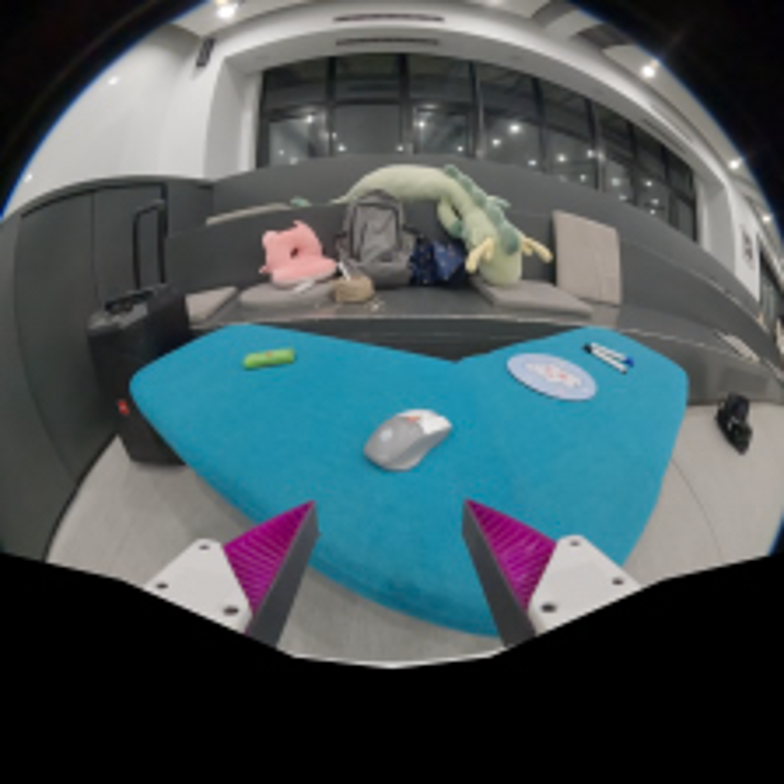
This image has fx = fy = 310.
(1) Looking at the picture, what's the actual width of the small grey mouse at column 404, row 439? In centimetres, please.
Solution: About 6cm
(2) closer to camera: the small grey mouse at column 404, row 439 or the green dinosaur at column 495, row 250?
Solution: The small grey mouse
